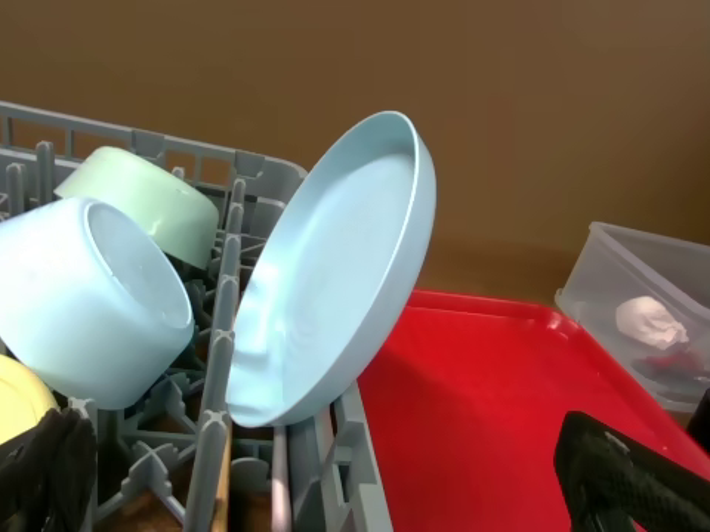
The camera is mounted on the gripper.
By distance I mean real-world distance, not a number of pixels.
Prompt: Please determine how far apart point (154,259) and point (633,49) are. A rough figure will do.
Response: Straight line: 25 inches.

Prompt: Please determine how far apart point (477,241) and point (265,43) are. A rough figure will do.
Response: Straight line: 15 inches.

Prompt: Please determine how far apart point (315,33) and point (221,399) are. A rough figure will do.
Response: Straight line: 17 inches.

Prompt: Has point (221,399) got more than 5.2 inches of space between it and the camera? Reply YES or NO.
Response: YES.

Prompt: Estimate the distance between the camera and point (477,241). A rough figure will do.
Response: Somewhere near 28 inches.

Prompt: i need the depth for point (315,33)
A rough figure will do.
Response: Maybe 21 inches.

Prompt: How far back from the lens is point (403,362)? A rough figure will do.
Response: About 16 inches.

